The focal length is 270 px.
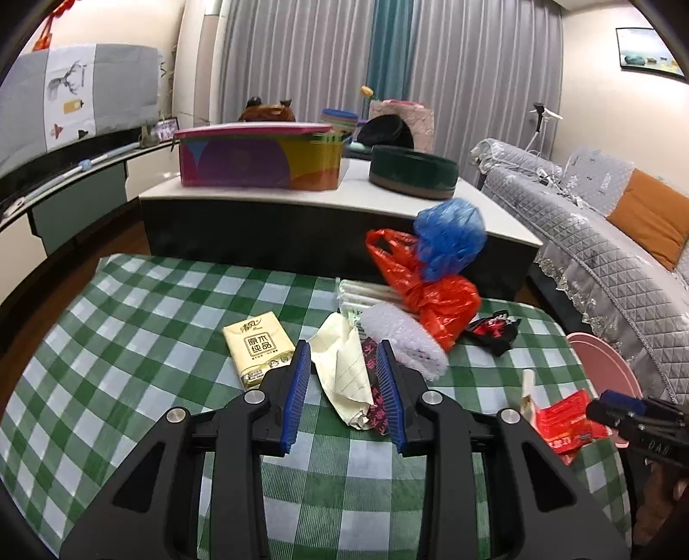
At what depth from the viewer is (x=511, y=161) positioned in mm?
1327

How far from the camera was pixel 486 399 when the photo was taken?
207mm

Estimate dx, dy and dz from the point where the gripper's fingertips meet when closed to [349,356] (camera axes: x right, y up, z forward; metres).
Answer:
(0.003, -0.021, 0.060)

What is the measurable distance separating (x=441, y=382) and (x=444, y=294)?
85 millimetres

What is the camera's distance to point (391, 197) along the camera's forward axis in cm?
33.7

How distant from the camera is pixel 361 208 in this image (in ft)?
0.957

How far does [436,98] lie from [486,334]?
6.976 ft

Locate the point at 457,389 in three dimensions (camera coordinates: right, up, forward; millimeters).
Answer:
(105, -101, 218)

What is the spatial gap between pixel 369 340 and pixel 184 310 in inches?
8.15

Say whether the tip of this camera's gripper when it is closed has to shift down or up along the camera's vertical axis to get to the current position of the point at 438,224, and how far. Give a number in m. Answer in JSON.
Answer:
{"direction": "up", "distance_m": 0.085}

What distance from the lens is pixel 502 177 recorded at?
121.7 centimetres

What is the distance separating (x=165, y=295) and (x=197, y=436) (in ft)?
0.932

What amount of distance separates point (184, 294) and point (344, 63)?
6.951ft

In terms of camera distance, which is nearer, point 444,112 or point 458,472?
point 458,472

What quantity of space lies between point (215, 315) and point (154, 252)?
0.666ft

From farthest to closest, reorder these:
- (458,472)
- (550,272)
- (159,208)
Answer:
(550,272) > (159,208) > (458,472)

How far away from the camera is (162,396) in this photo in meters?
0.172

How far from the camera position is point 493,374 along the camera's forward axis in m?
0.232

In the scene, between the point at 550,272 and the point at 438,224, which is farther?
the point at 550,272

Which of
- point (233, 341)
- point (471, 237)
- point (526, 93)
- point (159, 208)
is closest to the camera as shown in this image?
point (233, 341)

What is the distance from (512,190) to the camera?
3.666ft

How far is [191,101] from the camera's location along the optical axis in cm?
126.9

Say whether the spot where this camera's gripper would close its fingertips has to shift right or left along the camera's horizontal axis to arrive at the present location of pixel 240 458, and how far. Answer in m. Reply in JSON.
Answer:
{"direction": "left", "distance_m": 0.025}

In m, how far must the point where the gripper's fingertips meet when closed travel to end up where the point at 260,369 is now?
0.094

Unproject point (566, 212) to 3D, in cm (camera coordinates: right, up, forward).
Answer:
(83.4, 25.8, 71.4)

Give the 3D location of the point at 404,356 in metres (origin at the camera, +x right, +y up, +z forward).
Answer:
(0.045, -0.057, 0.192)

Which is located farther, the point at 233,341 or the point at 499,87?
the point at 499,87
